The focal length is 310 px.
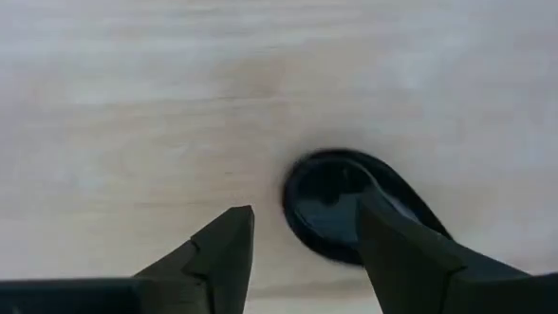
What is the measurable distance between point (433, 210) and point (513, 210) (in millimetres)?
42

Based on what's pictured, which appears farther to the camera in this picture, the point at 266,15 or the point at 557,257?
the point at 557,257

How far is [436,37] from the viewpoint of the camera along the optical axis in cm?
13.8

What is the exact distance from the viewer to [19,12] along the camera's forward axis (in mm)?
127

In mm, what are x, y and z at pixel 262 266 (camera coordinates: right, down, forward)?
(-9, 55, 155)

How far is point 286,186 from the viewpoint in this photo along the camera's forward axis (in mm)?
147

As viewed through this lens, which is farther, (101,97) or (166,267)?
(101,97)

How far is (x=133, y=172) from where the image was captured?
0.468 ft

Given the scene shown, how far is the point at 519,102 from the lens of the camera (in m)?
0.146

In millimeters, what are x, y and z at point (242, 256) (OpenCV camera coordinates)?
(-10, 28, 86)

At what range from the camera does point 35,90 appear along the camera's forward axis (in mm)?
133

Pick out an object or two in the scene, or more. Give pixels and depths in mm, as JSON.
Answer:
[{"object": "small glossy black teardrop plate", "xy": [332, 205], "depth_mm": 145}]

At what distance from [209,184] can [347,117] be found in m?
0.072

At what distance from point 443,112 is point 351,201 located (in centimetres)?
6.0

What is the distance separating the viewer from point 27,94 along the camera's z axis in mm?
133

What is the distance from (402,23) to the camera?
5.37 inches

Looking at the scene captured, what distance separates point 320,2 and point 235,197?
9.6 centimetres

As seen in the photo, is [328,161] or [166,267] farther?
[328,161]
